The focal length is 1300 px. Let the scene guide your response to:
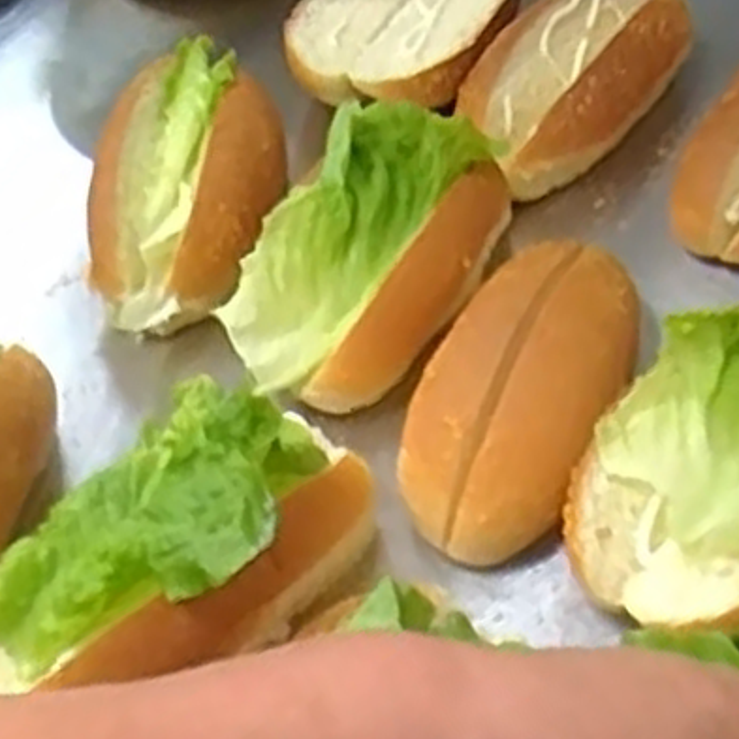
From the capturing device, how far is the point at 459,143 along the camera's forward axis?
579 millimetres

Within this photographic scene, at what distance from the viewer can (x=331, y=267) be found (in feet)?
1.89

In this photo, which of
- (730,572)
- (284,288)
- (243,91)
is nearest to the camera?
(730,572)

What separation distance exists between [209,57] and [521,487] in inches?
11.61

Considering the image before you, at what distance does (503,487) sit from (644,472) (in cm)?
5.2

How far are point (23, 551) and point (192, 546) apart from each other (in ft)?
0.25

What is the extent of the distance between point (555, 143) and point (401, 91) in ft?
0.27

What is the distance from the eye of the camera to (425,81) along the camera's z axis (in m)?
0.65

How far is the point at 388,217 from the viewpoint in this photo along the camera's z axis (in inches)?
23.36

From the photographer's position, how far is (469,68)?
0.65 metres

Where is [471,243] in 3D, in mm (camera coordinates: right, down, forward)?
(45, -56, 573)

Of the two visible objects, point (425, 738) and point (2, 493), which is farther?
point (2, 493)

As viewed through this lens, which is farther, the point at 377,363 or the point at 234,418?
the point at 377,363

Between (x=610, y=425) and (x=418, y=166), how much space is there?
188 millimetres

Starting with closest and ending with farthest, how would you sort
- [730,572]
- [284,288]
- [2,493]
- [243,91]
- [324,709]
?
1. [324,709]
2. [730,572]
3. [2,493]
4. [284,288]
5. [243,91]

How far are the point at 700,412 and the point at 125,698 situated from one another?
0.26m

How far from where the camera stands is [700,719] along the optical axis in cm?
36.0

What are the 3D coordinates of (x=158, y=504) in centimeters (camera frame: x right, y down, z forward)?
(-7.6, 4.9, 47.0)

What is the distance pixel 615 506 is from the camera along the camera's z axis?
0.48m

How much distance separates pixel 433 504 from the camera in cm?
50.3

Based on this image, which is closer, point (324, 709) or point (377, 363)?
point (324, 709)

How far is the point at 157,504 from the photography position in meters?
0.47

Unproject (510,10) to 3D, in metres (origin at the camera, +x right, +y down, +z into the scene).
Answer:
(0.074, -0.189, 0.676)
